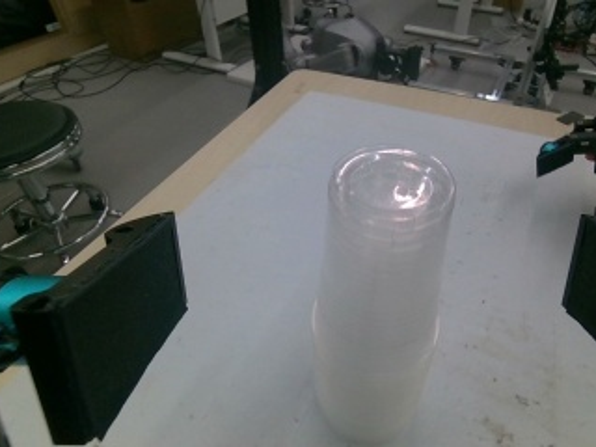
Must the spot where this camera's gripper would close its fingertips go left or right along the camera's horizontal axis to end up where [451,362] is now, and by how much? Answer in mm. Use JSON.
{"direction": "right", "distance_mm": 93}

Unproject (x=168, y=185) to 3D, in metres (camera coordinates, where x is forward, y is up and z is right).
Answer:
(0.491, 0.045, -0.150)

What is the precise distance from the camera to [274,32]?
131.1 cm

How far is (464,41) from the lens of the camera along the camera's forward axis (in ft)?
7.495

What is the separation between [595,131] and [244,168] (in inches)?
14.55

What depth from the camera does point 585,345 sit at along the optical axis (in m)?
0.292

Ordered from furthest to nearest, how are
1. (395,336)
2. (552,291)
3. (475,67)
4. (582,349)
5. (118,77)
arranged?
(118,77)
(475,67)
(552,291)
(582,349)
(395,336)

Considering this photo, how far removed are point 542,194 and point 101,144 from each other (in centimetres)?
174.0

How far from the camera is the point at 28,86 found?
7.064ft

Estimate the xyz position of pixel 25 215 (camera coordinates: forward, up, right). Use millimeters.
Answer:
(1344, 26, -848)

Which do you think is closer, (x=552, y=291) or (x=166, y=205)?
(x=552, y=291)

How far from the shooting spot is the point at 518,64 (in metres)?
1.986

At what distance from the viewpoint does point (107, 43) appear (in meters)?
2.357

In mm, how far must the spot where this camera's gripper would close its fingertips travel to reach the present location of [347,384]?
125

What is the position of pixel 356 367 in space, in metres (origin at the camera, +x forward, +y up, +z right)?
(0.197, -0.071, 0.029)

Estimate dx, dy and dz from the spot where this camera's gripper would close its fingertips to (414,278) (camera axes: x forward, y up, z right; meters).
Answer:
(0.047, -0.015, 0.026)

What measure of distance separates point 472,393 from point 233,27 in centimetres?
281.0

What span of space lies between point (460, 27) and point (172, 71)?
1684 millimetres

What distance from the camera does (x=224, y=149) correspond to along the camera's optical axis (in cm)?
54.0

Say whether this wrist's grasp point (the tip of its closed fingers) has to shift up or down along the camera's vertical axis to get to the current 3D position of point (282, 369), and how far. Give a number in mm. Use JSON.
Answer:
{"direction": "down", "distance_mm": 99}

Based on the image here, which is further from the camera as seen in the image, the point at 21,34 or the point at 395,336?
the point at 21,34

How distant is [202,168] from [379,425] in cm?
37.0

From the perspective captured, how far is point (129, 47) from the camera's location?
227.0 cm

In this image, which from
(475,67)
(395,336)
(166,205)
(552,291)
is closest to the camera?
(395,336)

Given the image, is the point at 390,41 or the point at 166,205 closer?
the point at 166,205

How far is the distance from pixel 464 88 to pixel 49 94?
2039 millimetres

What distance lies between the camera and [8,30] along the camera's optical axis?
204.0 cm
